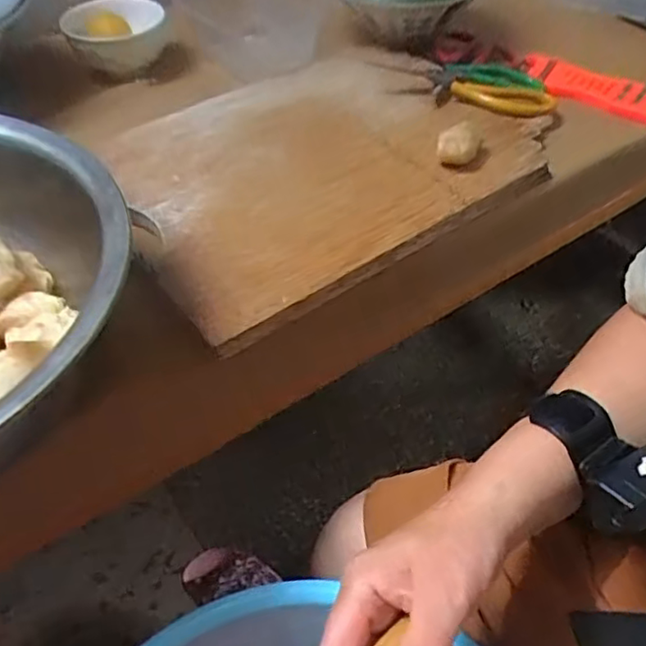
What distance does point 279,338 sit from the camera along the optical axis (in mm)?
465

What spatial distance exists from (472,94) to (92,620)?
3.313ft

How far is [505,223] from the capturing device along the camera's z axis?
56.8 centimetres

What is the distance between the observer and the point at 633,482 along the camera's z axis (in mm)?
316

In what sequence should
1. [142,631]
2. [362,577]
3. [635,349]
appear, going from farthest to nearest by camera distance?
[142,631] → [635,349] → [362,577]

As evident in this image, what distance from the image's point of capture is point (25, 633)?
3.270 ft

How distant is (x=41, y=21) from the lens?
2.265ft

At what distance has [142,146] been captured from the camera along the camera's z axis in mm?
611

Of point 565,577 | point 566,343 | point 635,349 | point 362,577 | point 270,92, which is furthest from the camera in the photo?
point 566,343

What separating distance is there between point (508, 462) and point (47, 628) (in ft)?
3.190

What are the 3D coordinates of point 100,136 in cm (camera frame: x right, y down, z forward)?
(-25.6, -21.4, 74.2)

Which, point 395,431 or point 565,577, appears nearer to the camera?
point 565,577

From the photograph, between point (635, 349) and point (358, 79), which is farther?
point (358, 79)

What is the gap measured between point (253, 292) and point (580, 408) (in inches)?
9.46

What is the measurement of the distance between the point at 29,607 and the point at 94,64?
84.0cm

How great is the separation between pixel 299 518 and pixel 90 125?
0.756 metres

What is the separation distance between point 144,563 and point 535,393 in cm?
92.2

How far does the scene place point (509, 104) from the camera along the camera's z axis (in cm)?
64.3

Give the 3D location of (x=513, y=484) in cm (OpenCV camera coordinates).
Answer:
(10.7, 9.0, 33.2)

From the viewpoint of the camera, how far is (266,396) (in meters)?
0.490

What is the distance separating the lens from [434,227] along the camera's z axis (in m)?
0.515

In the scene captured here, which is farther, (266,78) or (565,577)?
(266,78)

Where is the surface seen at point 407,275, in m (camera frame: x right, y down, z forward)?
(0.073, -0.040, 0.525)
